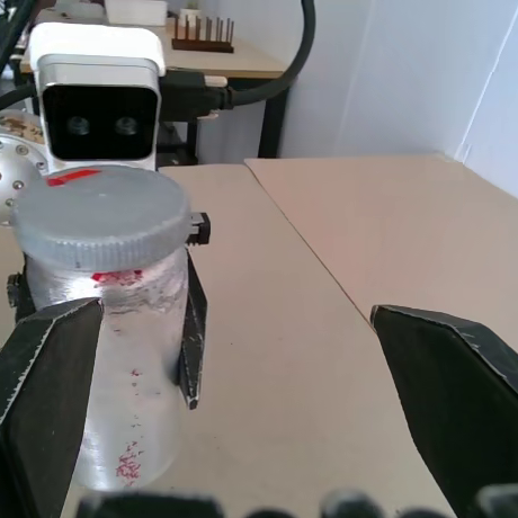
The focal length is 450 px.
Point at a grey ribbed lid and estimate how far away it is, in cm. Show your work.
Position in the image: (116, 219)
Endpoints: (11, 219), (189, 219)
Span in pixels = 189 - 11 = 178 px
Physical span ≈ 5.0 cm
Distance from the camera = focal length · physical span / span in pixels = 450 · 5.0 / 178 = 12.6 cm
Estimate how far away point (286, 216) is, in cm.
57.7
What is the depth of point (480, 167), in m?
0.793
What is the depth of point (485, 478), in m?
0.068
